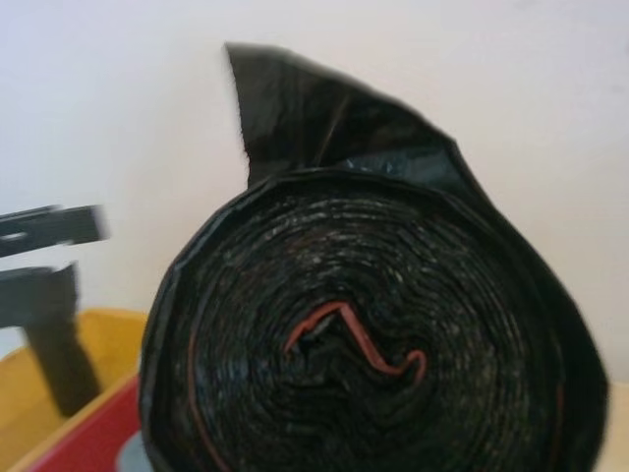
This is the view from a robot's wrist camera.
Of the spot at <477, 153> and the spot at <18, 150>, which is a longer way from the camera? the spot at <18, 150>
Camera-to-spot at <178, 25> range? 41.9cm.
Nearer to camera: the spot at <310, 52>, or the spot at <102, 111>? I'd say the spot at <310, 52>.
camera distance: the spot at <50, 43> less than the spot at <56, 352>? no
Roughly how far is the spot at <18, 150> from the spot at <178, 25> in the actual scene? Roughly 35.6cm in a straight line.
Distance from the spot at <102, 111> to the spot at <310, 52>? I get 29.4cm.
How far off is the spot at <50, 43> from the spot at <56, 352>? 38.9cm
